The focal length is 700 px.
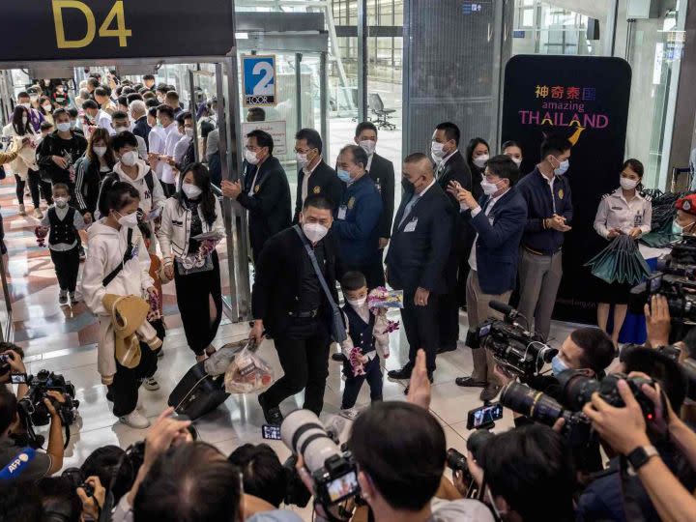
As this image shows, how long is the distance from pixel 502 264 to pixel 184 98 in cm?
935

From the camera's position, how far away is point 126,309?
160 inches

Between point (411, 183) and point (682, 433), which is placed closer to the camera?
point (682, 433)

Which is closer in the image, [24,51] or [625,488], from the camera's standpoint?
[625,488]

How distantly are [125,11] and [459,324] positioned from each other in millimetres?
3562

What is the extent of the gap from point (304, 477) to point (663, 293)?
2.07 meters

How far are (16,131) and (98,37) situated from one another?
5.65m

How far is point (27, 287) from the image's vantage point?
6951mm

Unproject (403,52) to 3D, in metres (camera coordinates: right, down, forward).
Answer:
(0.49, -1.82, 6.10)

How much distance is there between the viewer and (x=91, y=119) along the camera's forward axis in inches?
416

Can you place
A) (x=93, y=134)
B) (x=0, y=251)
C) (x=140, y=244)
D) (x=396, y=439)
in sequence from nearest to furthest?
(x=396, y=439) → (x=140, y=244) → (x=0, y=251) → (x=93, y=134)

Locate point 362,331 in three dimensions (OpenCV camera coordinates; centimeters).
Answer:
(8, 41, 410)

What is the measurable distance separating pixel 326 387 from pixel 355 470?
3.16 metres

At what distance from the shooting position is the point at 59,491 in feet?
6.68

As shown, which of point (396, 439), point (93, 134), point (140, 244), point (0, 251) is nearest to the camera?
point (396, 439)

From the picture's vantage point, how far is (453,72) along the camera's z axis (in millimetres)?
6141

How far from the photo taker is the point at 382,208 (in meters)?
4.98

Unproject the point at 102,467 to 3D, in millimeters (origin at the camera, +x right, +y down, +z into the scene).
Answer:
(-837, 705, 2408)

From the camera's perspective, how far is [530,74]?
18.1 ft

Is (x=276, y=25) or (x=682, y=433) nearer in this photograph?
(x=682, y=433)

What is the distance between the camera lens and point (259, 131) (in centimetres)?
542

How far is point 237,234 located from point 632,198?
316 centimetres

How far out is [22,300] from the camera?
6.63 metres
